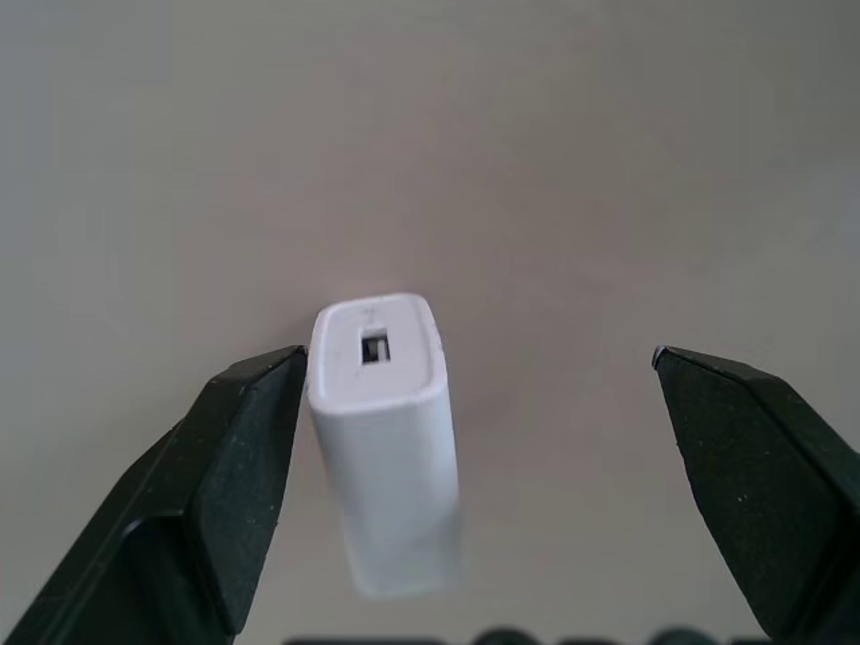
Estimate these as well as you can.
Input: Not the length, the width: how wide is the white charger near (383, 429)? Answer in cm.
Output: 2.2cm
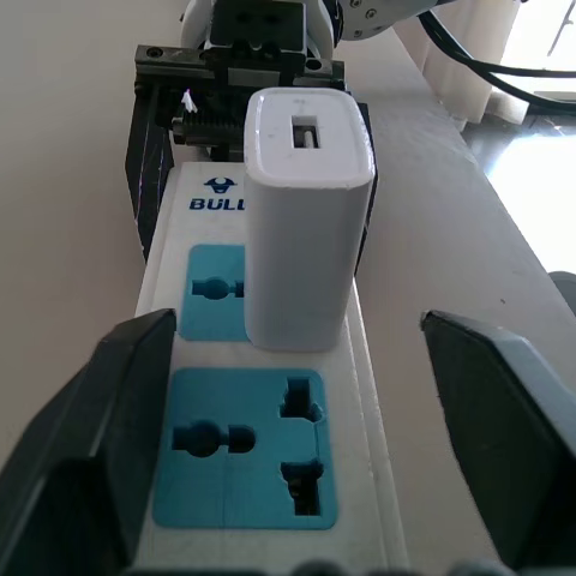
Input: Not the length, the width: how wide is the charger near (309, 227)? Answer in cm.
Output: 2.2cm
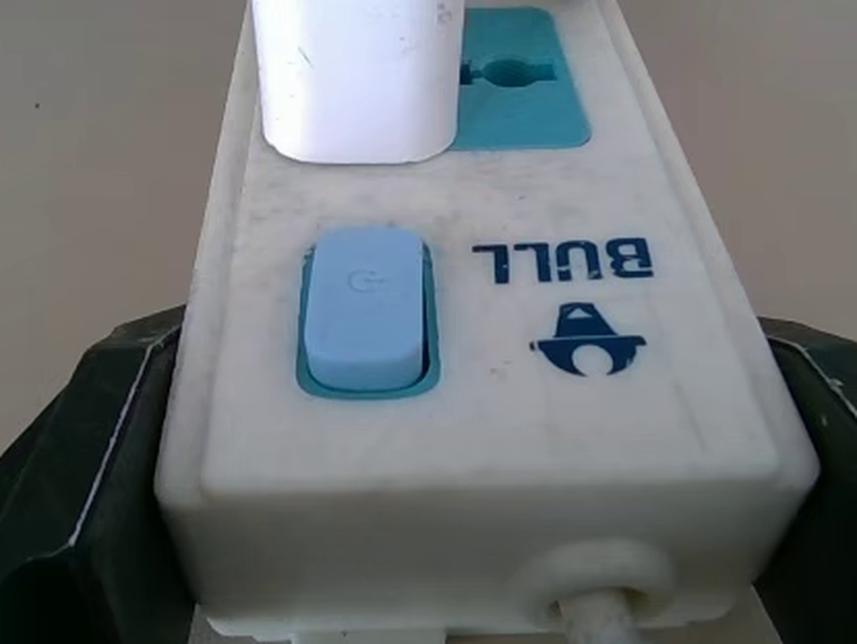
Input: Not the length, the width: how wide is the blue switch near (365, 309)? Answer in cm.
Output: 1.2cm
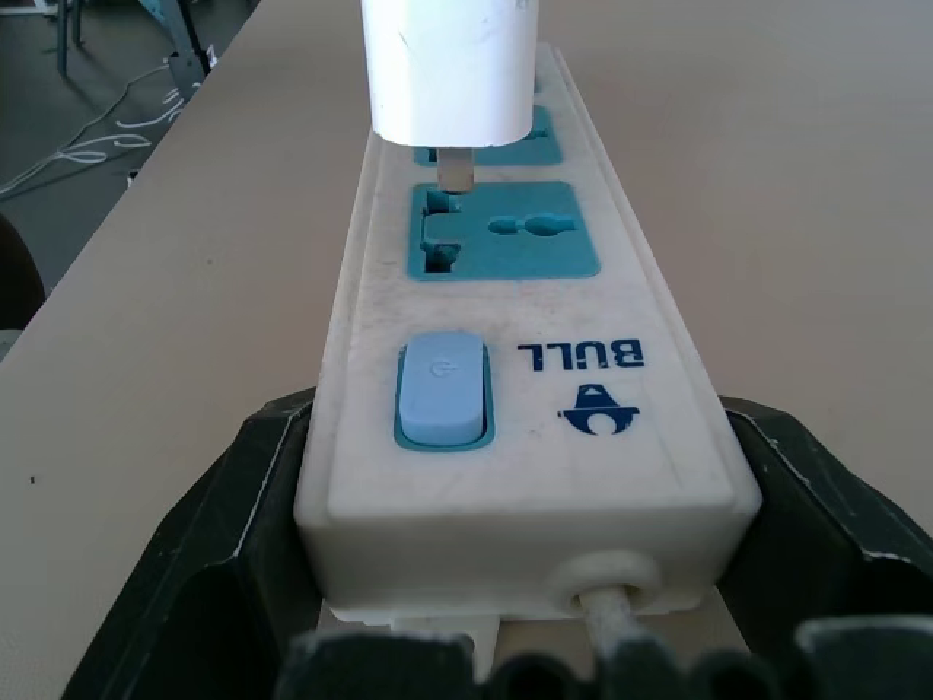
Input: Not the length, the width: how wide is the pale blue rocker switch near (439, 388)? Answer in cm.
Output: 1.1cm
